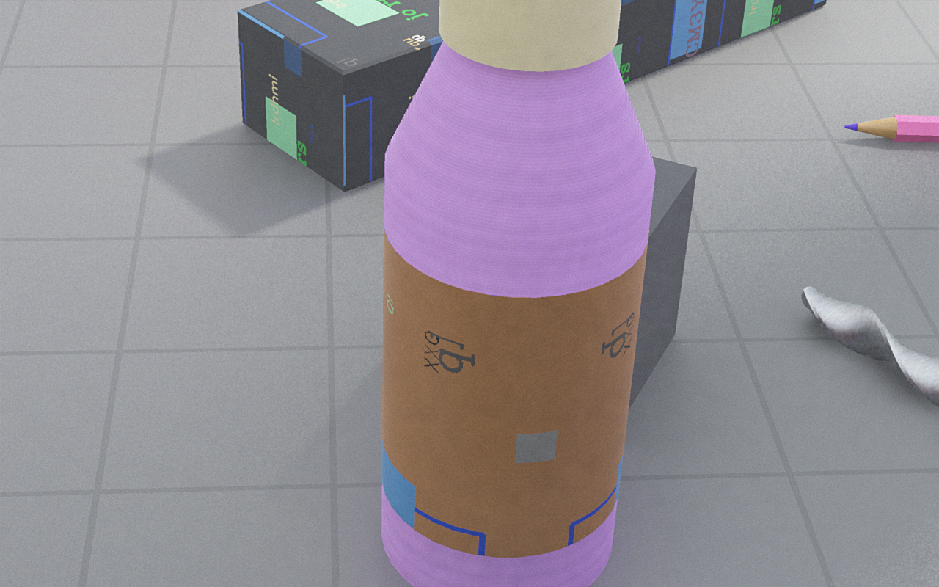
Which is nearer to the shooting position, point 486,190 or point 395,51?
point 486,190

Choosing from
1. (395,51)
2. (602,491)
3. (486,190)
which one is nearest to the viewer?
(486,190)

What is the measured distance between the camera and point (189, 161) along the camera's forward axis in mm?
457

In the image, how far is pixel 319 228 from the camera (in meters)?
0.431

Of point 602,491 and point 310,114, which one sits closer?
point 602,491

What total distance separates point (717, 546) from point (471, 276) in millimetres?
96

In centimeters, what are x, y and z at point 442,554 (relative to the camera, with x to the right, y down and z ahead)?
(-0.5, 5.0, 31.2)

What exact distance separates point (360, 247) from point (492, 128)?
0.531 feet

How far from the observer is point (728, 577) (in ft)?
1.077

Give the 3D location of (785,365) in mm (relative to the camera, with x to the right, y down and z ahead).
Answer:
(75, 17, 388)

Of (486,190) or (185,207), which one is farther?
(185,207)

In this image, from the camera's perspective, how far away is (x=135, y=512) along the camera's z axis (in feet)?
1.107

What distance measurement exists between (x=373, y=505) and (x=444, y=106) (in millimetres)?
105

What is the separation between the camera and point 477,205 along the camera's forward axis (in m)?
0.269

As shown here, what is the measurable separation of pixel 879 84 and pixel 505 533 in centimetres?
26.5

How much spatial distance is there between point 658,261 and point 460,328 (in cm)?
9.0

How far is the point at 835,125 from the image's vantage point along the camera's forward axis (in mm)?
489

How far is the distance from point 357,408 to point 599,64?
0.417 feet

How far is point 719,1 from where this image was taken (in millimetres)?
518

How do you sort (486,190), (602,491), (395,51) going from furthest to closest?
1. (395,51)
2. (602,491)
3. (486,190)

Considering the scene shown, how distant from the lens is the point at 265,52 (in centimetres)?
45.1

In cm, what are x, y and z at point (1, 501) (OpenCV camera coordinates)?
(-9.7, 4.3, 33.9)

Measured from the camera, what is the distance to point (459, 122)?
268 millimetres
